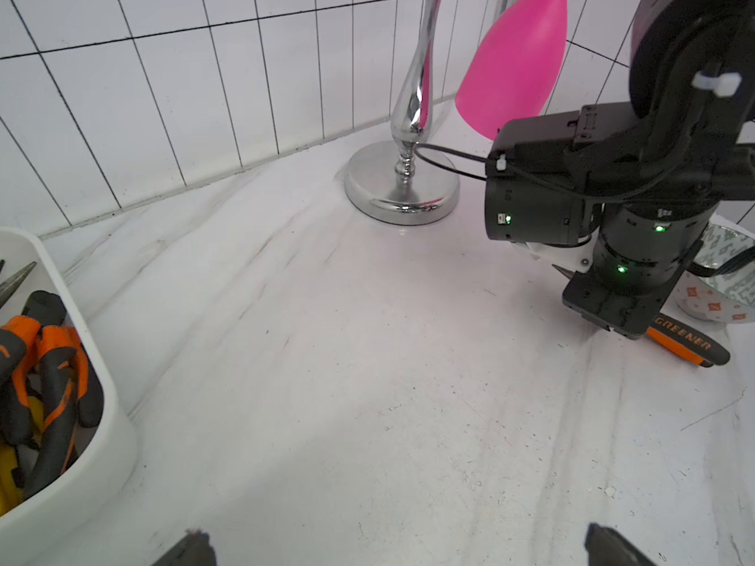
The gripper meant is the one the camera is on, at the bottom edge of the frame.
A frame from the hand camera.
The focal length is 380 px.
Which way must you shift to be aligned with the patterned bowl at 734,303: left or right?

right

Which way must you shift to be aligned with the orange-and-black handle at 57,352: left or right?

left

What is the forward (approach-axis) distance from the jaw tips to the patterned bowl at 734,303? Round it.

27 centimeters

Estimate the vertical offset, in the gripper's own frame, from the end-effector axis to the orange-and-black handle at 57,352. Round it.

4 centimeters down

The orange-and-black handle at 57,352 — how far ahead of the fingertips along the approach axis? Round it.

16 centimeters

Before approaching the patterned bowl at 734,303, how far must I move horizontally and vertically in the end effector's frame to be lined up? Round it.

32 centimeters right, 5 centimeters down

